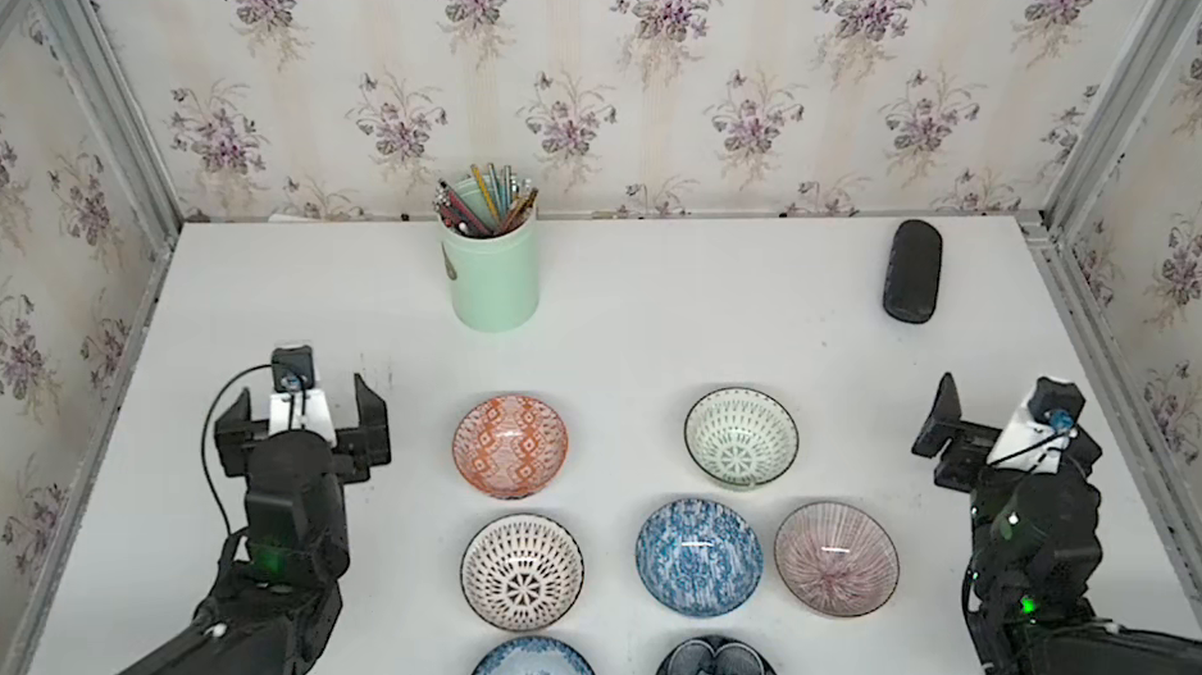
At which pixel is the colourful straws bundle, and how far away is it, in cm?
(491, 201), 107.2 cm
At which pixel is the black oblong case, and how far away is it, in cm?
(915, 254), 118.3 cm
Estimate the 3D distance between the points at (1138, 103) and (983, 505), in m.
0.622
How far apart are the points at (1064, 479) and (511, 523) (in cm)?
48.4
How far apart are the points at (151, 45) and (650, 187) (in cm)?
62.6
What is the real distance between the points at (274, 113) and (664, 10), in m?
0.490
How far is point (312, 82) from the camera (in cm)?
112.8
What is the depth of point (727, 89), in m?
1.138
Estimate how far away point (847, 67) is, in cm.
111.4
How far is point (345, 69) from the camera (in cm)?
111.2
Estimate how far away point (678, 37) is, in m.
1.090
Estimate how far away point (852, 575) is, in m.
0.902
